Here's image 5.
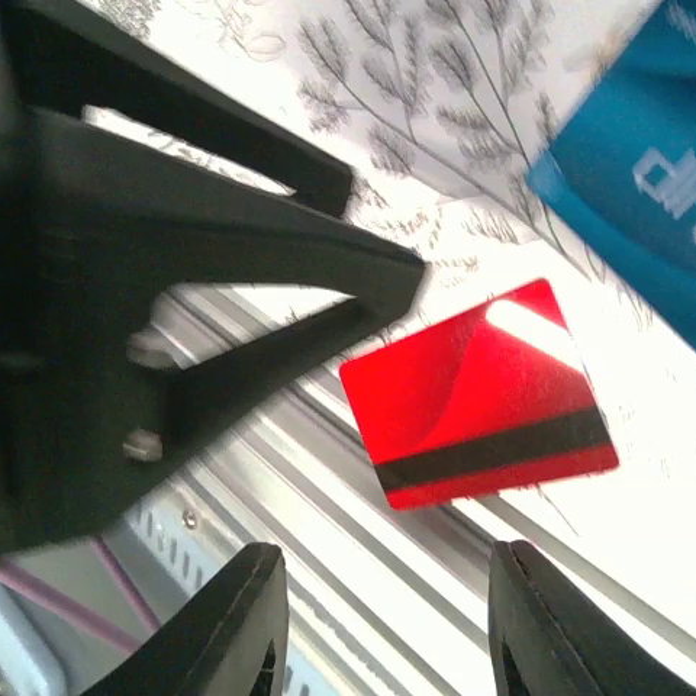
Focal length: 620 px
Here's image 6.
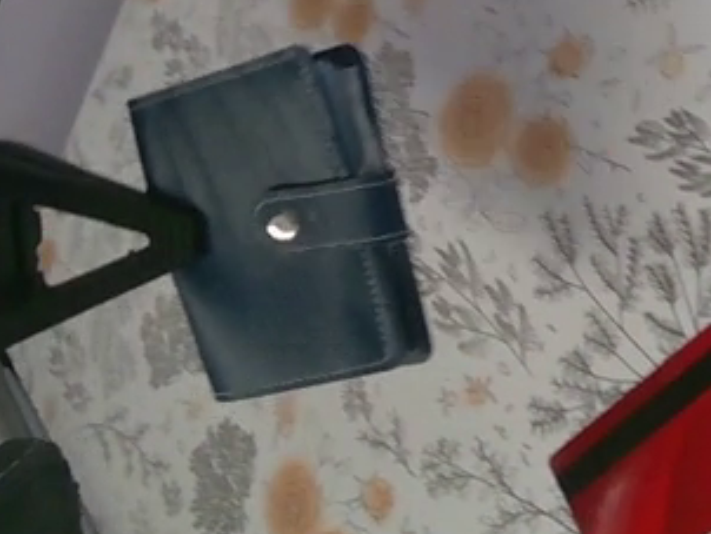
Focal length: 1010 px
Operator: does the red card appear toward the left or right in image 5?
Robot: Right
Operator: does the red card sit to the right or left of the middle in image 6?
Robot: Right
